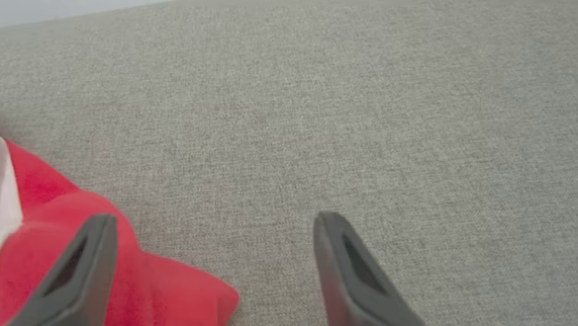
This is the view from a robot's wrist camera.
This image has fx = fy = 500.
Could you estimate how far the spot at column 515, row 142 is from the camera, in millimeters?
219mm

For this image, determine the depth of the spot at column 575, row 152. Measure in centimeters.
21.5cm

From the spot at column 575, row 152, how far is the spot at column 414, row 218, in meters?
0.078m

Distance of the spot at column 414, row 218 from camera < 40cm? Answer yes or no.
yes

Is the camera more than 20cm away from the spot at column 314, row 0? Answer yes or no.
yes

